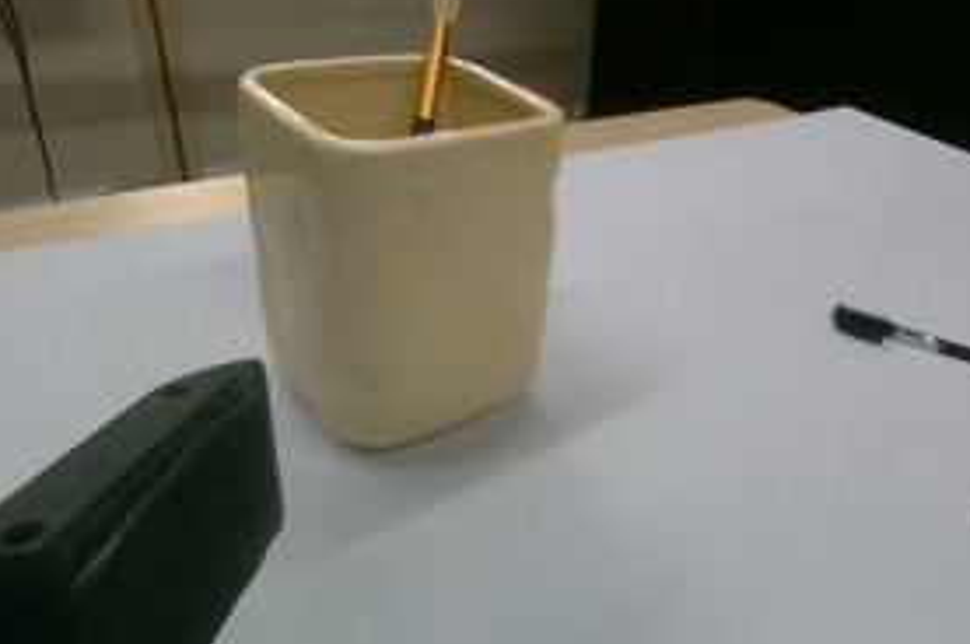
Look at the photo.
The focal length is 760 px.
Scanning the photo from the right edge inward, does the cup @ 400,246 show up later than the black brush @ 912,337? yes
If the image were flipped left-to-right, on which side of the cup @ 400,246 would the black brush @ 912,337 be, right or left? left
